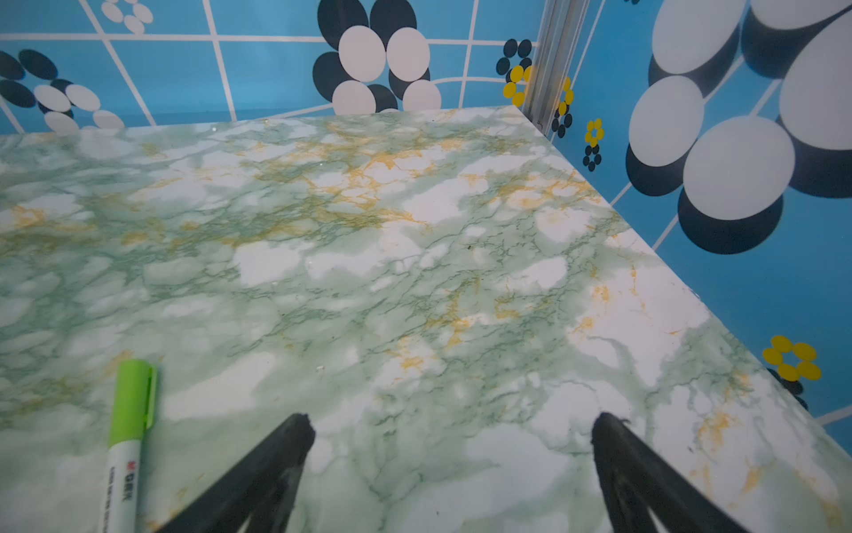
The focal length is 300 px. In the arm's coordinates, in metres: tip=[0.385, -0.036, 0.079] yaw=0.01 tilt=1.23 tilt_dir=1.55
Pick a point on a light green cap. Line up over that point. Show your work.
Light green cap: pixel (137, 374)
Where the gripper would land: (435, 474)
Offset right in the image ≈ -0.154 m
Offset up in the image ≈ 0.039 m
Image right, in the arm's axes = (cos(yaw), sin(yaw)) = (cos(0.01), sin(0.01)) = (1.000, 0.010)
Image up, in the arm's axes = (-sin(yaw), cos(yaw)) = (-0.010, 1.000)
Move = offset right * image right + offset up * image up = -0.154 * (1.000, 0.010) + 0.039 * (-0.010, 1.000) = (-0.154, 0.037) m
Goal = tip + move = (0.385, -0.036) + (-0.154, 0.037) = (0.231, 0.001) m
Length of the move = sqrt((-0.154)^2 + 0.037^2) = 0.158 m
Lined up before moving (within 0.02 m)? 0.158 >= 0.02, so no
